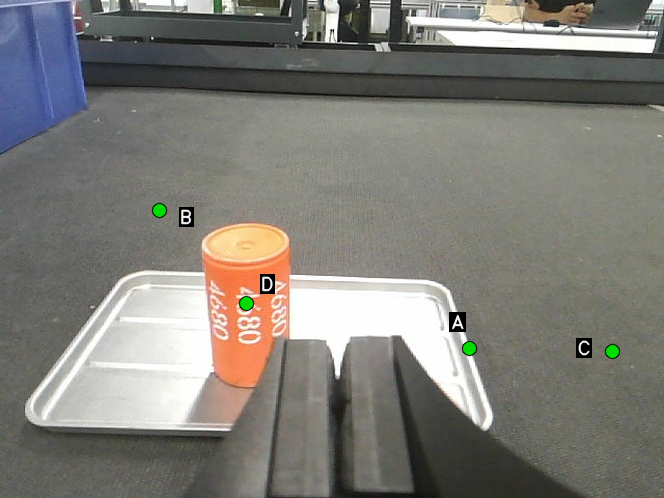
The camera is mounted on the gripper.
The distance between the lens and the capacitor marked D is 10.7 inches.
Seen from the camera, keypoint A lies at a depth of 13.2 inches.
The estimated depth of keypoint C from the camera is 13.3 inches.
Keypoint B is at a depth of 20.0 inches.
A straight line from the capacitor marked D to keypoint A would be 6.1 inches long.
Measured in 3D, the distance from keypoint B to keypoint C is 15.9 inches.
